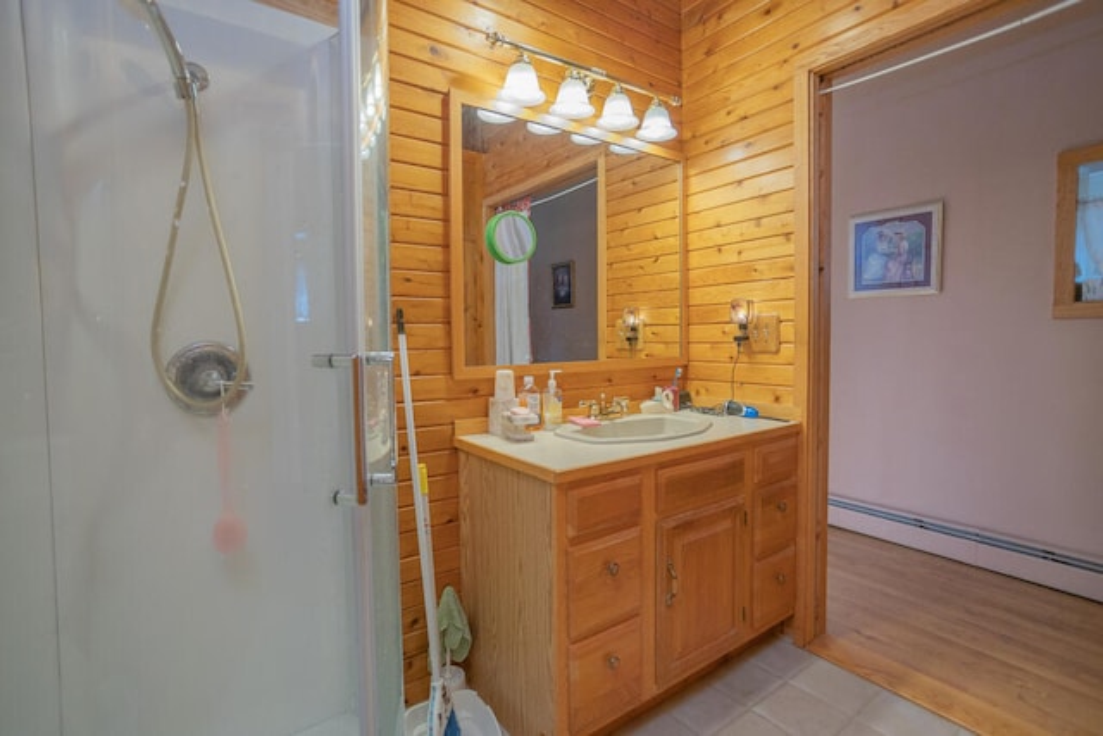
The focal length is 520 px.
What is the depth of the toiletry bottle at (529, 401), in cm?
186.2
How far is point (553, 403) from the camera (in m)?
1.915
